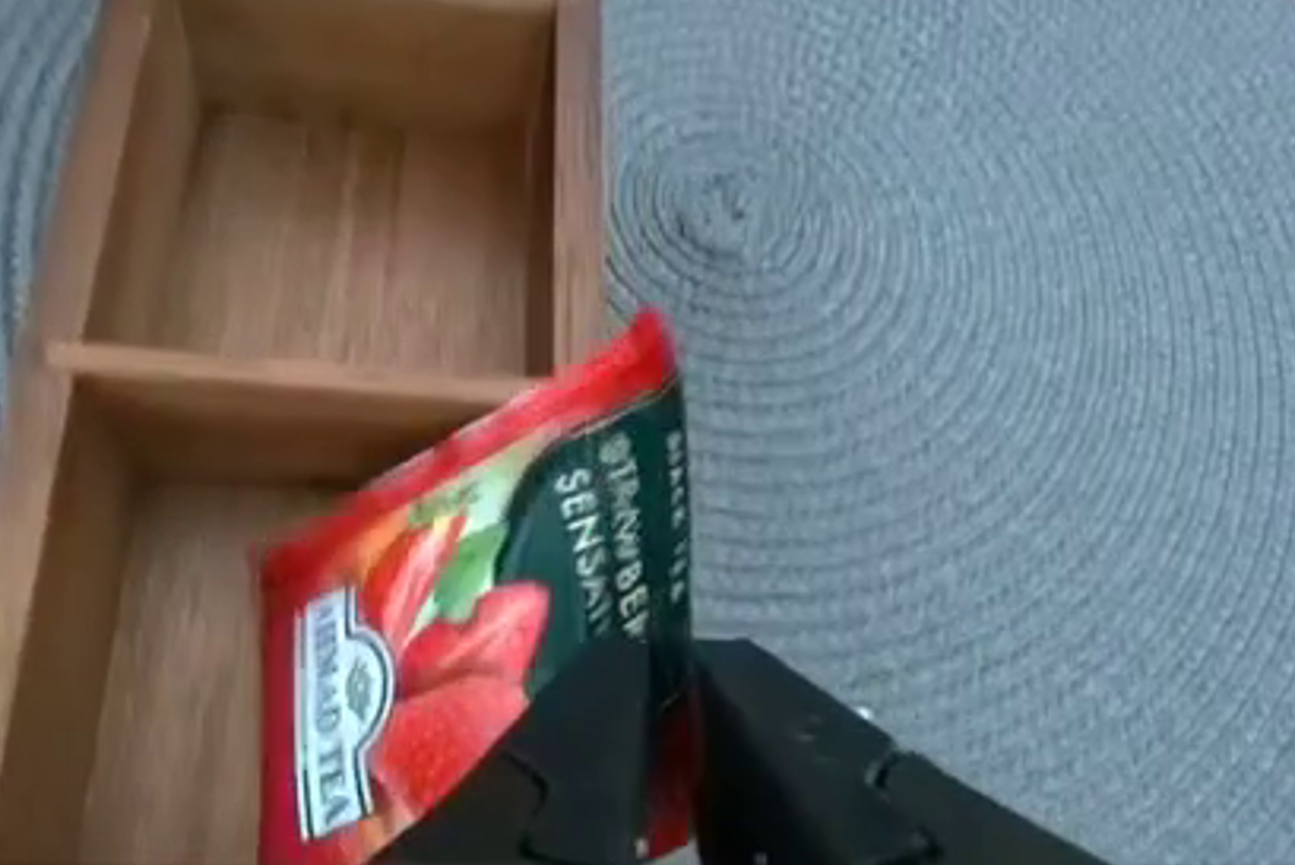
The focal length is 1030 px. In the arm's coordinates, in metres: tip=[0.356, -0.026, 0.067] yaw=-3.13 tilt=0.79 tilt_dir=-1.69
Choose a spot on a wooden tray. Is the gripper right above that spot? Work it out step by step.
Wooden tray: pixel (324, 255)
Where the gripper would land: (576, 766)
Offset right in the image ~ -0.049 m
Offset up in the image ~ 0.092 m
Image right, in the arm's axes = (cos(yaw), sin(yaw)) = (cos(-3.13), sin(-3.13)) = (-1.000, -0.012)
Image up, in the arm's axes = (-sin(yaw), cos(yaw)) = (0.012, -1.000)
Move = offset right * image right + offset up * image up = -0.049 * (-1.000, -0.012) + 0.092 * (0.012, -1.000) = (0.050, -0.091) m
New position = tip + move = (0.356, -0.026) + (0.050, -0.091) = (0.406, -0.117) m
Length of the move = sqrt(0.050**2 + (-0.091)**2) = 0.104 m
Lined up (within 0.02 m)? 0.104 >= 0.02, so no
